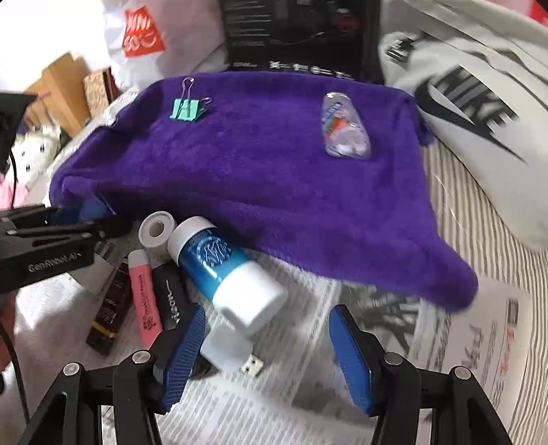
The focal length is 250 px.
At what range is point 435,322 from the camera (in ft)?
0.431

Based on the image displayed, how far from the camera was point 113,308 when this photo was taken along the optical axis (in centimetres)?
14.4

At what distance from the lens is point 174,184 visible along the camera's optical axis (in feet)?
0.697

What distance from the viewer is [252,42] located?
306 millimetres

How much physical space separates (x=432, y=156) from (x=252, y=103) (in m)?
0.213

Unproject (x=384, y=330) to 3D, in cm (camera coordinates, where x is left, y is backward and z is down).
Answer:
(-7.0, -13.4, 6.5)

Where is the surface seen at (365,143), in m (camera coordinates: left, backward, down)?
(-0.078, -0.199, -0.068)

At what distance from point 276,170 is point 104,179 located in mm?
181

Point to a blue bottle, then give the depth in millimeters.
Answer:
(221,269), 130 millimeters

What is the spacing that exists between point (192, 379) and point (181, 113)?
0.914ft

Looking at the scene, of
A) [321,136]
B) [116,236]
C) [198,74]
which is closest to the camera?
[116,236]

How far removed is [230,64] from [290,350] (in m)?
0.410

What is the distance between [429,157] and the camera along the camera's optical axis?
223 millimetres

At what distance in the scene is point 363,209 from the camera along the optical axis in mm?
181

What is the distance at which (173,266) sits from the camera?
16.1cm

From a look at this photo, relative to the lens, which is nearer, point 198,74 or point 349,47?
point 349,47

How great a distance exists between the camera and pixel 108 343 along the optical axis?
5.17 inches

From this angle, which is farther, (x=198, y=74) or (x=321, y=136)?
(x=198, y=74)
